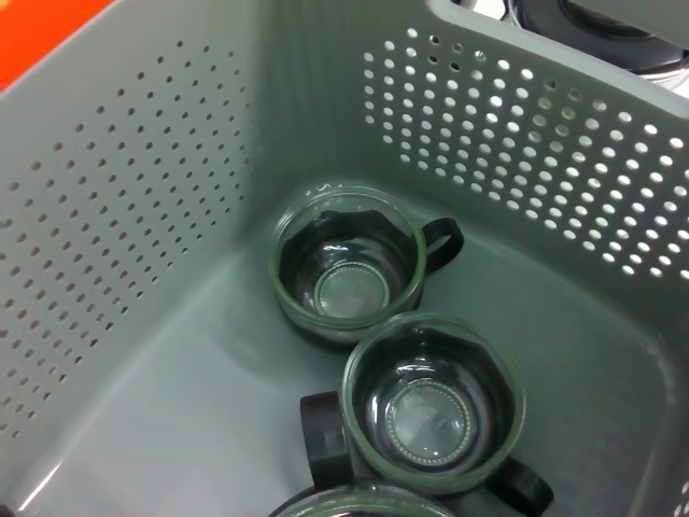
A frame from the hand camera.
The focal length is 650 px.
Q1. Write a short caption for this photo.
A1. Glass cups in a perforated bin

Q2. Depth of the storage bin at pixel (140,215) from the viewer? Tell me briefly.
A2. That's 29.0 cm.

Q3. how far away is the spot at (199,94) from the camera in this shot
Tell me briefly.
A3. Roughly 28.0 cm.

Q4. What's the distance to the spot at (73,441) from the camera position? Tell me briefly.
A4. About 32.5 cm from the camera.

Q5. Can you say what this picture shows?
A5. A few clear glass cups with dark bands and black handles sit together in a grey-green plastic bin with small holes in its sides.

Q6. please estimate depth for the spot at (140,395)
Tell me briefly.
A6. Maybe 33.3 cm.

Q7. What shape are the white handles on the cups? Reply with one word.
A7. Black

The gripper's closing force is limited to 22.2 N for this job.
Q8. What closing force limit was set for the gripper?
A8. 22.2 N

